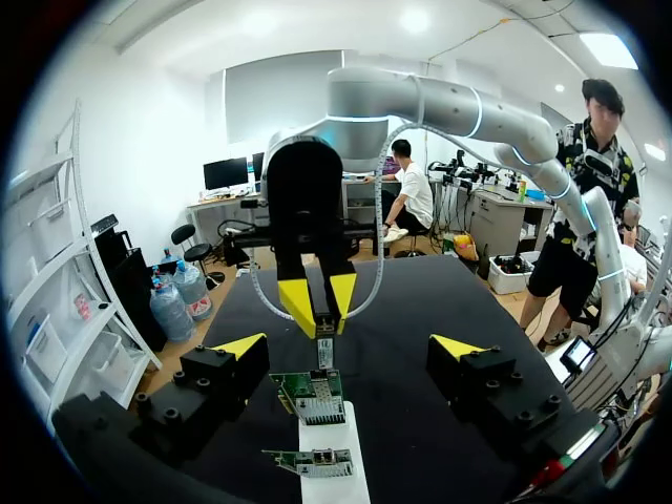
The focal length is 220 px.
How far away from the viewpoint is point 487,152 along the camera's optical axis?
8.069 ft

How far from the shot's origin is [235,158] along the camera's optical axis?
8.170ft

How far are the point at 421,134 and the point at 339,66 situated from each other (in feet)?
4.820

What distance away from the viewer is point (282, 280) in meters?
0.186

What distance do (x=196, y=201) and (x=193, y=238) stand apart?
1.641 ft

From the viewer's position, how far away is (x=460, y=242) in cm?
158.1

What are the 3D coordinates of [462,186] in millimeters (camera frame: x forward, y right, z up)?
(1895, 1145, 696)

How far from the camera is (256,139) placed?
2414 mm

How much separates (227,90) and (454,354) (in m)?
3.426

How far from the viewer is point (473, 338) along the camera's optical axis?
362mm

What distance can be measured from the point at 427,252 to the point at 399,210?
0.744 meters

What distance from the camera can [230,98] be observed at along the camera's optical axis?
2.086 m

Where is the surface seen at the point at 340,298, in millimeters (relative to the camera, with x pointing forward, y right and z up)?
(189, -5, -36)

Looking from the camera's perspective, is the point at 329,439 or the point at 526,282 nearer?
the point at 329,439

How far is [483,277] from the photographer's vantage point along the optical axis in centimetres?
177.7

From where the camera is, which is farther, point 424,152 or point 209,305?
point 424,152

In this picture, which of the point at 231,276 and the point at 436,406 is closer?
the point at 436,406
